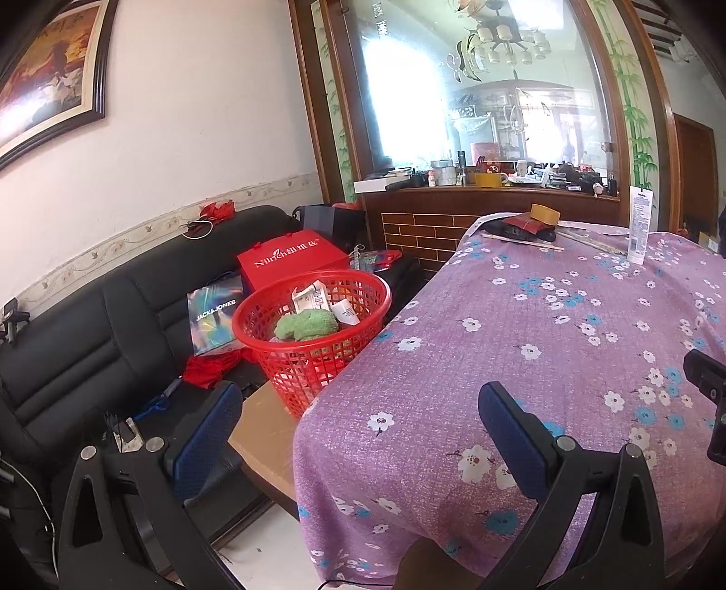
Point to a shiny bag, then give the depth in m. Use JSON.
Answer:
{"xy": [213, 315], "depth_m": 0.867}

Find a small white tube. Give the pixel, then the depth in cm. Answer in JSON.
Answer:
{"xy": [344, 312], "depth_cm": 40.9}

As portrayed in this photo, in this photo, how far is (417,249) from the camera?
4.091 ft

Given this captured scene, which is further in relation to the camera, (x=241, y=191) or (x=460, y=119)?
(x=241, y=191)

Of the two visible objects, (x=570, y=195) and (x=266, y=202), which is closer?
(x=570, y=195)

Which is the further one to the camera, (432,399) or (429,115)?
(429,115)

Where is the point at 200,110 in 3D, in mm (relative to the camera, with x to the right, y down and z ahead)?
(-831, -992, 1010)

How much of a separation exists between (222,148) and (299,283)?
1.250 m

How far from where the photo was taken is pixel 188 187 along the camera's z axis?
109.3cm

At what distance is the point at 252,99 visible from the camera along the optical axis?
3.954 feet

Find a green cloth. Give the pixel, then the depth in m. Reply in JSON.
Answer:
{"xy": [306, 326], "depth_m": 0.335}

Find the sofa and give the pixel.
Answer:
(76, 344)

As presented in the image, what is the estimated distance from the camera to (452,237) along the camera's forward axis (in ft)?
3.600

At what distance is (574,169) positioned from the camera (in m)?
0.740

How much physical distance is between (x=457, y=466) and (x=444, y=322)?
18.3cm

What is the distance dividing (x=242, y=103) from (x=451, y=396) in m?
1.706

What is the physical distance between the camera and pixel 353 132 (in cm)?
121.6

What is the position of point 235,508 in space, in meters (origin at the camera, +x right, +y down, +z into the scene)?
(-0.349, 0.576, 0.562)

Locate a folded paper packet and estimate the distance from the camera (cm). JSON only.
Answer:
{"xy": [311, 297], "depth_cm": 41.8}

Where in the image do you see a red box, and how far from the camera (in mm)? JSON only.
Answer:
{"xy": [290, 263], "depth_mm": 957}

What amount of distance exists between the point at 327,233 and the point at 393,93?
0.871m

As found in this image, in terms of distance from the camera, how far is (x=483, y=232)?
60.7 centimetres

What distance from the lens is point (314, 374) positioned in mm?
298
